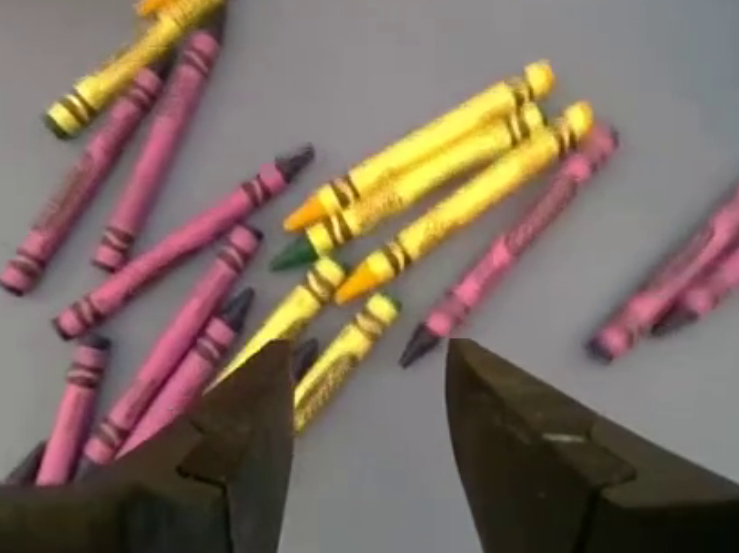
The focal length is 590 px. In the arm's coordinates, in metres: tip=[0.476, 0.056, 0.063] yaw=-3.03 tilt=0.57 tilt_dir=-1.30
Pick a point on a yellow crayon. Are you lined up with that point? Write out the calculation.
Yellow crayon: pixel (510, 171)
Going straight down, the gripper lands at: (375, 377)
Offset right in the image ~ 0.041 m
Offset up in the image ~ 0.059 m
Image right, in the arm's axes = (cos(yaw), sin(yaw)) = (cos(-3.03), sin(-3.03)) = (-0.994, -0.111)
Image up, in the arm's axes = (-sin(yaw), cos(yaw)) = (0.111, -0.994)
Move = offset right * image right + offset up * image up = 0.041 * (-0.994, -0.111) + 0.059 * (0.111, -0.994) = (-0.034, -0.063) m
Goal = tip + move = (0.476, 0.056) + (-0.034, -0.063) = (0.442, -0.007) m
Distance to move = sqrt((-0.034)**2 + (-0.063)**2) = 0.072 m
Lined up (within 0.02 m)? 0.072 >= 0.02, so no
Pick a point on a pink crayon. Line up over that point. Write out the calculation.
Pink crayon: pixel (93, 308)
Going straight down, the gripper lands at: (375, 377)
Offset right in the image ~ -0.080 m
Offset up in the image ~ 0.020 m
Image right, in the arm's axes = (cos(yaw), sin(yaw)) = (cos(-3.03), sin(-3.03)) = (-0.994, -0.111)
Image up, in the arm's axes = (-sin(yaw), cos(yaw)) = (0.111, -0.994)
Move = offset right * image right + offset up * image up = -0.080 * (-0.994, -0.111) + 0.020 * (0.111, -0.994) = (0.082, -0.011) m
Goal = tip + move = (0.476, 0.056) + (0.082, -0.011) = (0.558, 0.045) m
Distance to move = sqrt(0.082**2 + (-0.011)**2) = 0.083 m
Lined up before the move (within 0.02 m)? 0.083 >= 0.02, so no
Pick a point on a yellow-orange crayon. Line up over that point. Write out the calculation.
Yellow-orange crayon: pixel (97, 88)
Going straight down, the gripper lands at: (375, 377)
Offset right in the image ~ -0.083 m
Offset up in the image ~ 0.088 m
Image right, in the arm's axes = (cos(yaw), sin(yaw)) = (cos(-3.03), sin(-3.03)) = (-0.994, -0.111)
Image up, in the arm's axes = (-sin(yaw), cos(yaw)) = (0.111, -0.994)
Move = offset right * image right + offset up * image up = -0.083 * (-0.994, -0.111) + 0.088 * (0.111, -0.994) = (0.092, -0.078) m
Goal = tip + move = (0.476, 0.056) + (0.092, -0.078) = (0.568, -0.022) m
Distance to move = sqrt(0.092**2 + (-0.078)**2) = 0.121 m
Lined up before the move (within 0.02 m)? 0.121 >= 0.02, so no
